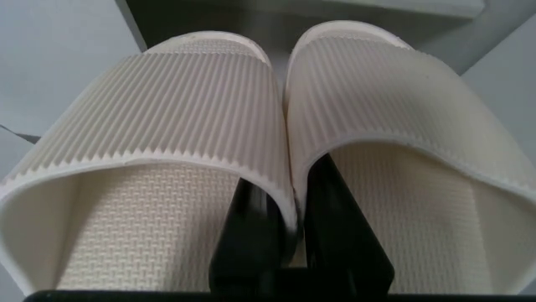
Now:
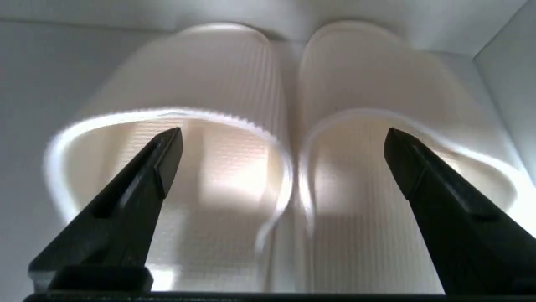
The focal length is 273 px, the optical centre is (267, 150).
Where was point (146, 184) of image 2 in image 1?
on the gripper
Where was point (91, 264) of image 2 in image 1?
on the gripper
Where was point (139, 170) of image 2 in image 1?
on the gripper
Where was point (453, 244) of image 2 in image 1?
on the gripper
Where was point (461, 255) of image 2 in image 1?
on the gripper
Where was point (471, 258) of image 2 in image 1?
on the gripper
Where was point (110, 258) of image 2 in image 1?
on the gripper
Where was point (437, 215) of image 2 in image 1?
on the gripper
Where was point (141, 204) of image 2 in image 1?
on the gripper
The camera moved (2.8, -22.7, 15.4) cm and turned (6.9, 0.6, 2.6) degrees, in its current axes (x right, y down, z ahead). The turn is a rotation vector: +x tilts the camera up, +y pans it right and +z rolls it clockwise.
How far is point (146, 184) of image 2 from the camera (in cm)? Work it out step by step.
In image 1: it moves with the camera, so can't triangulate
Estimated depth ≈ 8.9 cm
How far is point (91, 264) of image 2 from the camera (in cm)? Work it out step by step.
In image 1: it moves with the camera, so can't triangulate
Estimated depth ≈ 6.2 cm
